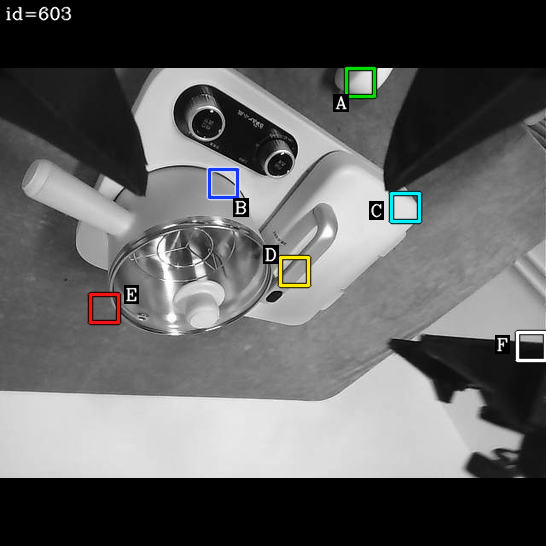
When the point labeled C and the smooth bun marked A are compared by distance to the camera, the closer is the smooth bun marked A.
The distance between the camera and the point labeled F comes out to 26.3 cm.
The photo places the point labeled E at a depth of 57.3 cm.
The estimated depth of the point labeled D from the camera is 44.4 cm.
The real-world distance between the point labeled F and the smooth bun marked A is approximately 28.3 cm.
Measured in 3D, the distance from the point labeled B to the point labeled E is 30.4 cm.
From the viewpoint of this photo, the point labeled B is 39.0 cm away.
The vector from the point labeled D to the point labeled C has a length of 16.0 cm.
